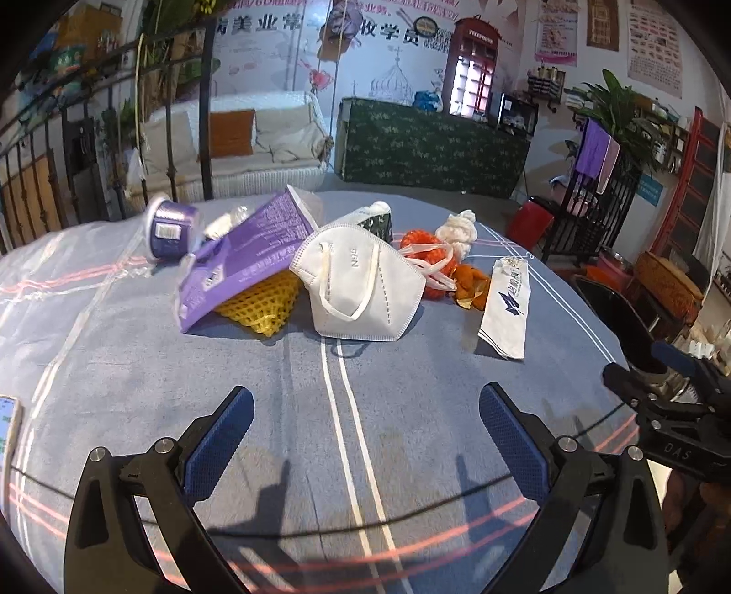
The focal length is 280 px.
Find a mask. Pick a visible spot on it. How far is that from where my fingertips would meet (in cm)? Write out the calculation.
Where the fingertips would meet: pixel (366, 380), depth ≈ 13.1 cm
Mask: pixel (361, 293), depth ≈ 21.3 cm
Forward = object depth - fingertip depth = 21.3 - 13.1 = 8.2 cm
Right of the fingertips ≈ -0.4 cm
Down from the fingertips ≈ -4.6 cm
Straight-line distance = sqrt(forward^2 + right^2 + down^2) = sqrt(8.2^2 + (-0.4)^2 + (-4.6)^2) = 9.4 cm
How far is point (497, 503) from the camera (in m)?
0.124
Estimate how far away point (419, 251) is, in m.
0.283
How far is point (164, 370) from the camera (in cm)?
17.6
